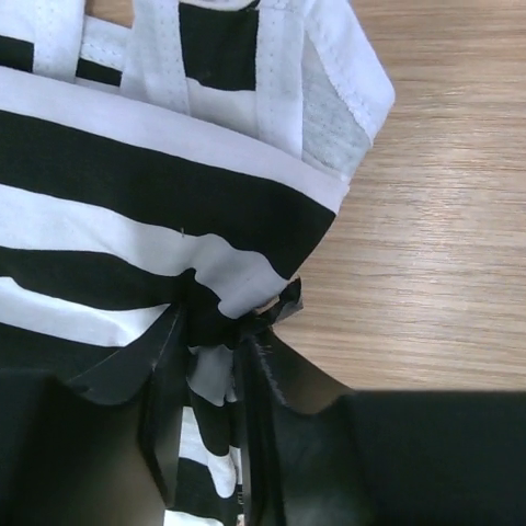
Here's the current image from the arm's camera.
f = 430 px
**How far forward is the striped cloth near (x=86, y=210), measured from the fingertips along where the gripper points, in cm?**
0.8 centimeters forward.

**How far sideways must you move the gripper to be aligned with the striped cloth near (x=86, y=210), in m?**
0.035 meters to the left or so.

